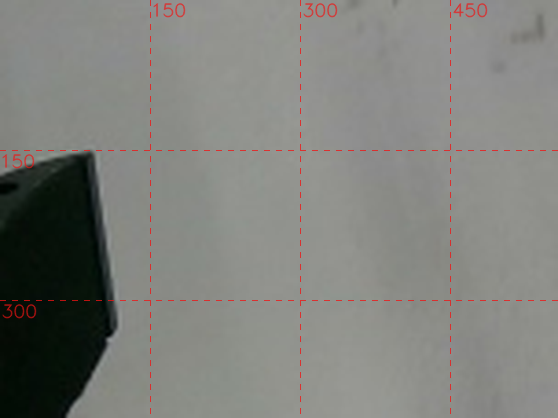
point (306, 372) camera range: 27.1 cm
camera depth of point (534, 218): 26.7 cm
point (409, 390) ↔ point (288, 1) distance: 14.2 cm
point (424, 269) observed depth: 27.0 cm
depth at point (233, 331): 27.5 cm
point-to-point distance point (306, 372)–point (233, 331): 2.8 cm
